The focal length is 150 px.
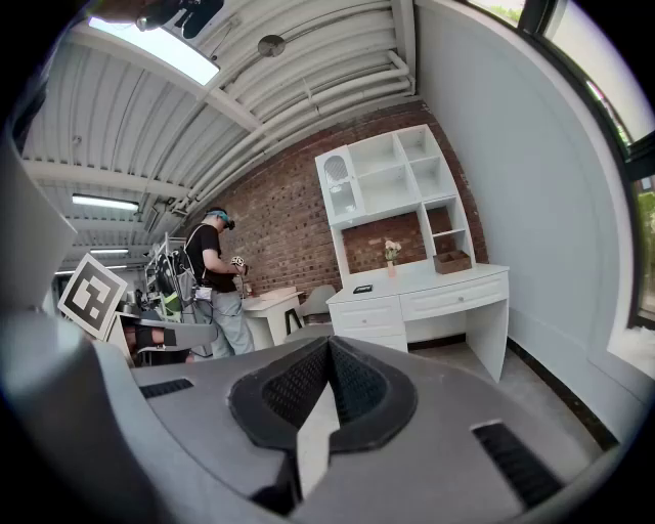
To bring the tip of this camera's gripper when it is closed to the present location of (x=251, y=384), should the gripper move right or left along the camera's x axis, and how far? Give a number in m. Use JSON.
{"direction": "left", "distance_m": 0.025}

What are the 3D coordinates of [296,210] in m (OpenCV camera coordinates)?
(-0.376, -0.565, 1.678)

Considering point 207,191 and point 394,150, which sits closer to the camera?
point 394,150

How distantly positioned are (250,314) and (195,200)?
242.7 centimetres

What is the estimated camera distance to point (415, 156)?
1165 mm

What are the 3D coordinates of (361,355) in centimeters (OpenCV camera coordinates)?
(1.8, 5.3, 7.7)

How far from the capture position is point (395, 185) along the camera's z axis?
1.22 metres

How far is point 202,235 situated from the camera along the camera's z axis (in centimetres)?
89.8

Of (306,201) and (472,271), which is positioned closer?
(472,271)

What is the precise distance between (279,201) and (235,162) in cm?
92.5

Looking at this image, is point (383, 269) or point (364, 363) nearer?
point (364, 363)

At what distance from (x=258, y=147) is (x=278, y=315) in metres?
1.96

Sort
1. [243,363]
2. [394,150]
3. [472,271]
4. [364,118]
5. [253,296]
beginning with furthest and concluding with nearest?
[253,296] → [364,118] → [394,150] → [472,271] → [243,363]

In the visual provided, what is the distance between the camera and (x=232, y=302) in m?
1.01

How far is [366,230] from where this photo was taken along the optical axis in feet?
4.64

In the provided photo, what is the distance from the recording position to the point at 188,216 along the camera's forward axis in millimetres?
2557

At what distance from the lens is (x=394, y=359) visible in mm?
70

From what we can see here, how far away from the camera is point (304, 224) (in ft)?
5.42

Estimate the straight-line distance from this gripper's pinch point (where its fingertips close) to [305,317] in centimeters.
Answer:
170.7

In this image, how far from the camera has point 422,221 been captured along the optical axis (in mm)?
1103

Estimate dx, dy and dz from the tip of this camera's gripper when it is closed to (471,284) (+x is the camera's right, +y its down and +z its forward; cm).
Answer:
(70.6, 6.4, 49.8)

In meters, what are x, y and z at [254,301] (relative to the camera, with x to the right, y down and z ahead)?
(-0.735, 0.401, 1.400)

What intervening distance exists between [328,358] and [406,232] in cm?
141.3

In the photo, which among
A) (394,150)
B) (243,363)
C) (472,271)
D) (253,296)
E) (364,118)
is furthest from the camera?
(253,296)

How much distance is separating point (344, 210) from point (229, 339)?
134.2cm

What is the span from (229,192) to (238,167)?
46.6 centimetres

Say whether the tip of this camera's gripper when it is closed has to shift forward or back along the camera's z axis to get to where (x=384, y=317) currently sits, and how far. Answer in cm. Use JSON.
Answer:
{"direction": "forward", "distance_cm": 65.3}
